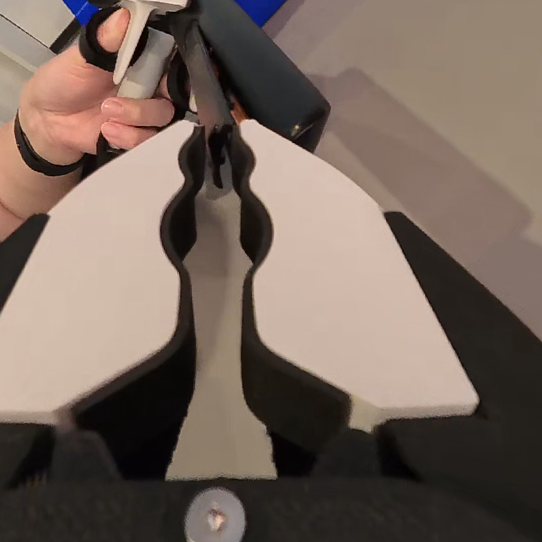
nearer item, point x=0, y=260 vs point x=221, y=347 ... point x=0, y=260
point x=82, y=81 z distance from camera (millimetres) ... 303
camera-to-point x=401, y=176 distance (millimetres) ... 322
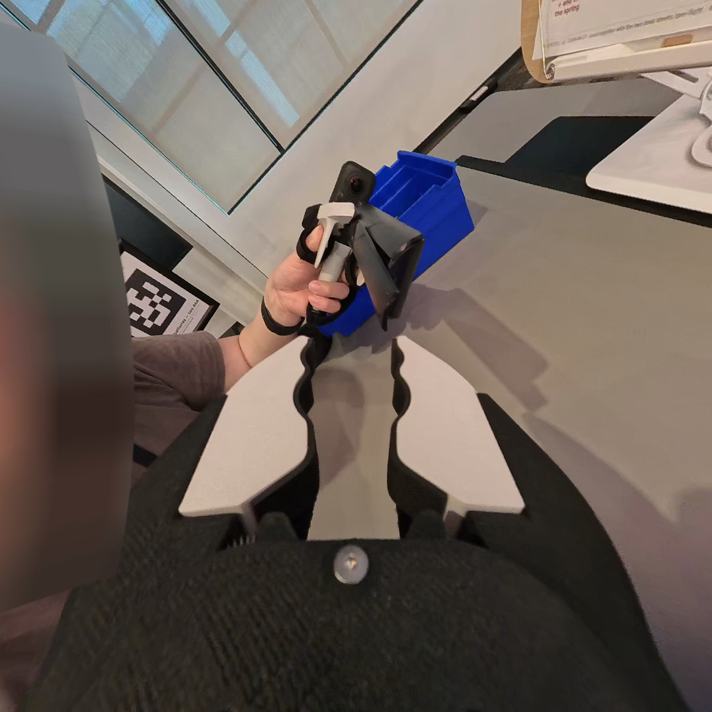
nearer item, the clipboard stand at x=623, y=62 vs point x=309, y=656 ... point x=309, y=656
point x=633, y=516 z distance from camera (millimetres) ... 198
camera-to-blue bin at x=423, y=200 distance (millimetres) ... 397
